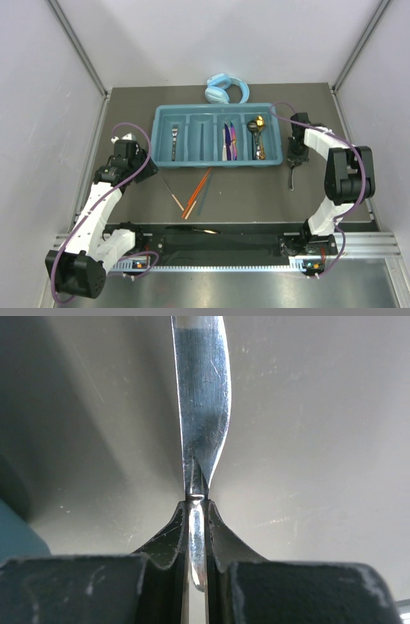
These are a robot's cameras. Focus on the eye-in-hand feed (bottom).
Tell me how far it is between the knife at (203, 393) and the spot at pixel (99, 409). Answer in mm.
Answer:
Around 54 millimetres
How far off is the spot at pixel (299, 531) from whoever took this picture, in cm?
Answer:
Around 19.8 centimetres
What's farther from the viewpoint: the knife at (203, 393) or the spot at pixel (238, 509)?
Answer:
The spot at pixel (238, 509)
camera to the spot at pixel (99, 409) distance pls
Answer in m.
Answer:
Around 0.126 metres
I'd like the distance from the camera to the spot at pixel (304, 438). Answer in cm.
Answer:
Around 14.6 centimetres
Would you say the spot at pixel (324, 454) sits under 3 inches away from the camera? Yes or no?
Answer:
No
